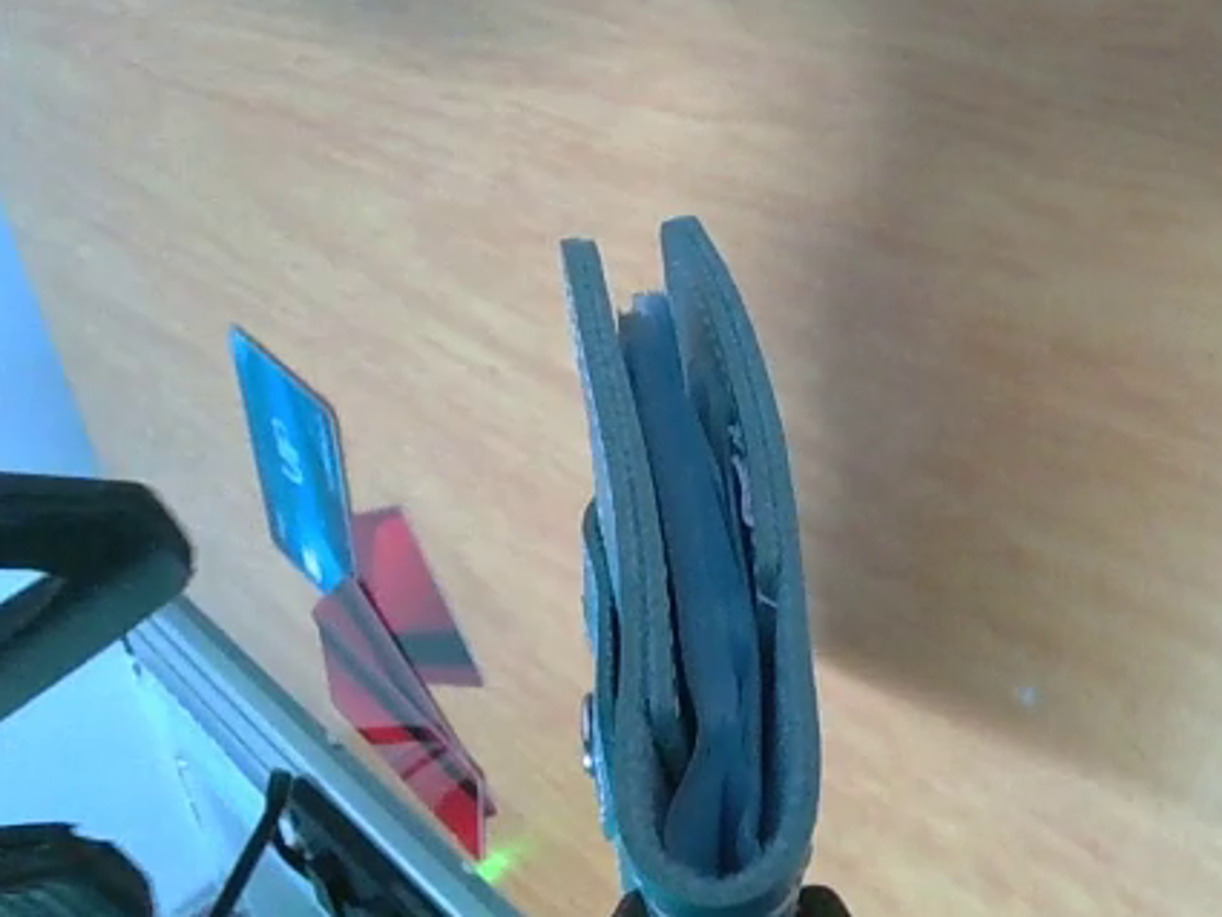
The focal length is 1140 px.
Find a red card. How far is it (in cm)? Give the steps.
Location: (375, 691)
Edges: (319, 602), (482, 853)
Apparent size = √((482 - 319)² + (853 - 602)²) = 299 px
True size ≈ 9.7 cm
Distance from the camera = focal length · true size / apparent size = 1140 · 9.7 / 299 = 37.0 cm
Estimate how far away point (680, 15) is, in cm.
15.3
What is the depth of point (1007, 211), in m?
0.131
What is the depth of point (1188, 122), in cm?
11.2
